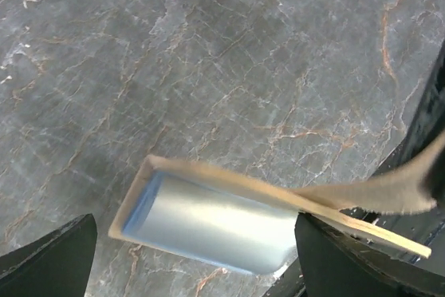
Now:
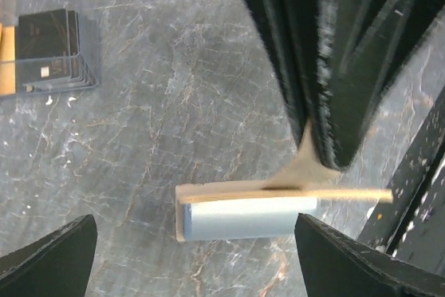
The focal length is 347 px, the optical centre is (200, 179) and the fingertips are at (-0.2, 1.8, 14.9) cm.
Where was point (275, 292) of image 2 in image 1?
[214, 285]
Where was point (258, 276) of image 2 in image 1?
[202, 264]
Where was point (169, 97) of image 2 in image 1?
[153, 39]
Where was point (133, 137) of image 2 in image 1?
[99, 73]
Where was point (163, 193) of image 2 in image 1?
[119, 149]
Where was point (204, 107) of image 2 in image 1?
[190, 64]
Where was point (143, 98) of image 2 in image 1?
[123, 30]
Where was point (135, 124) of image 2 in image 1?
[106, 57]
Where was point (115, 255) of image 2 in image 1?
[45, 206]
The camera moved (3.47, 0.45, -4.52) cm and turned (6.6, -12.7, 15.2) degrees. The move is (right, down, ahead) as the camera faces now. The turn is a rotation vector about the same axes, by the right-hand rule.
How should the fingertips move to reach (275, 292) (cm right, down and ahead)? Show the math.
Same point in image 1: (214, 285)
Lens distortion: small
Without the rotation = (214, 285) rotated by (-6.6, 12.7, -15.2) degrees = (331, 317)
Shift in x = 331 − 275 = 56 px
Pixels from centre = 331 − 200 = 131 px
Depth = (focal length × move right − pixels from centre × move ahead) ÷ shift = (347 × 3.47 − 131 × (-4.52)) ÷ 56 = (1204.09 − (-592.12)) ÷ 56 = 1796.21 ÷ 56 = 32.1 cm
Right of the camera = (x − centre x) × depth ÷ focal length = (275 − 200) × 32.1 ÷ 347 = 6.9 cm
Down from the camera = (y − centre y) × depth ÷ focal length = (292 − 179) × 32.1 ÷ 347 = 10.5 cm
From the fingertips = (right, down, depth) − fingertips = (6.9, 10.5, 32.1) − (-0.2, 1.8, 14.9) = (7.1, 8.7, 17.2) cm
Between the fingers? no
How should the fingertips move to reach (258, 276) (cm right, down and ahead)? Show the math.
Same point in image 1: (202, 264)
Lens distortion: small
Without the rotation = (202, 264) rotated by (-6.6, 12.7, -15.2) degrees = (311, 297)
Shift in x = 311 − 258 = 53 px
Pixels from centre = 311 − 200 = 111 px
Depth = (focal length × move right − pixels from centre × move ahead) ÷ shift = (347 × 3.47 − 111 × (-4.52)) ÷ 53 = (1204.09 − (-501.72)) ÷ 53 = 1705.81 ÷ 53 = 32.2 cm
Right of the camera = (x − centre x) × depth ÷ focal length = (258 − 200) × 32.2 ÷ 347 = 5.4 cm
Down from the camera = (y − centre y) × depth ÷ focal length = (276 − 179) × 32.2 ÷ 347 = 9.0 cm
From the fingertips = (right, down, depth) − fingertips = (5.4, 9.0, 32.2) − (-0.2, 1.8, 14.9) = (5.6, 7.2, 17.3) cm
Between the fingers? no
